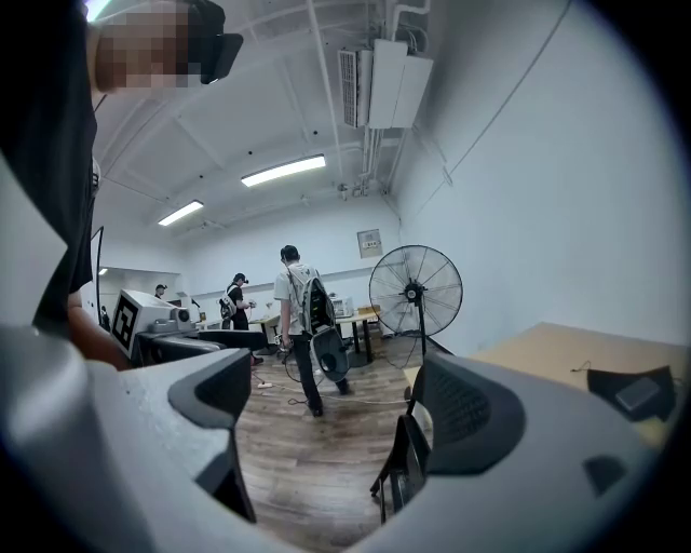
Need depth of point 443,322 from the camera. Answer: 1160 mm
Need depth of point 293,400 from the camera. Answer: 1588 mm
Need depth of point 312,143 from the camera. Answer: 2167 mm
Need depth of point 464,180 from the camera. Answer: 1193 mm
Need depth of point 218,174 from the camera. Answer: 2343 mm
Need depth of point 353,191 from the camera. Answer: 3318 mm
